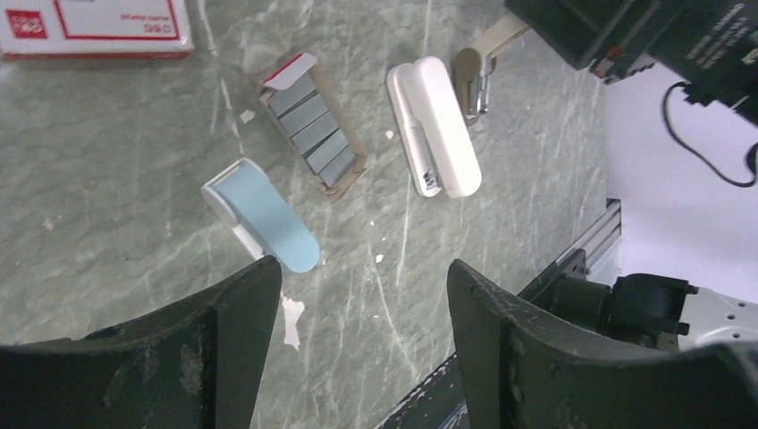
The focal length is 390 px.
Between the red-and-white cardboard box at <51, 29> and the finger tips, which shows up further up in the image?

the red-and-white cardboard box at <51, 29>

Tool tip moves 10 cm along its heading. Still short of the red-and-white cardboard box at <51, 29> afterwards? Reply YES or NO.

NO

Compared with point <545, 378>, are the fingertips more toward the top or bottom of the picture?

top

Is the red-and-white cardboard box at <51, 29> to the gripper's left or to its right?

left

